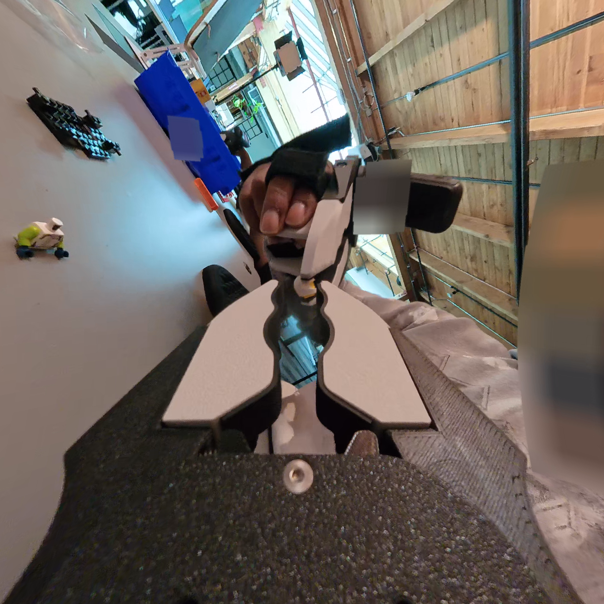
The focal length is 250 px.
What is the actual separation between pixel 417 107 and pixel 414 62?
0.527 m

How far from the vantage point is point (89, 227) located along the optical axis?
0.187 metres

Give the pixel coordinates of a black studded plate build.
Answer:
(72, 127)

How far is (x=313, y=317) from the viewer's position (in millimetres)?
279

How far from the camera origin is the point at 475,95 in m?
2.844

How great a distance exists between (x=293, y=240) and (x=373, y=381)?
0.151 meters

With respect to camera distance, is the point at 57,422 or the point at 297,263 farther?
the point at 297,263

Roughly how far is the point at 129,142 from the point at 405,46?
4.700m

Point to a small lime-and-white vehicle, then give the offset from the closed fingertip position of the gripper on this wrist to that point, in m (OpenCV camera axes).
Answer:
[41, 238], offset (-0.138, -0.024, -0.009)

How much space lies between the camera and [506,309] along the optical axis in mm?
3849

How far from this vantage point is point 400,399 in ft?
0.225

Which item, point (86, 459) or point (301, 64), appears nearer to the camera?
point (86, 459)

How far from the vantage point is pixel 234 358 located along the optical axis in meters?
0.080

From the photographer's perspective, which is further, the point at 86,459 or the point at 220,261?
the point at 220,261

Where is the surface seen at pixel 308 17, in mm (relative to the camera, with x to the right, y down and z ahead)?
(108, -4999, 4452)

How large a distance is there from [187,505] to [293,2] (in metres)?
7.044

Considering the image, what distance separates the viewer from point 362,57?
13.678 feet

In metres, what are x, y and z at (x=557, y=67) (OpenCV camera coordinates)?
(2.086, -1.917, 2.068)

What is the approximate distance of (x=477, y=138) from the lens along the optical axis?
2.768 metres
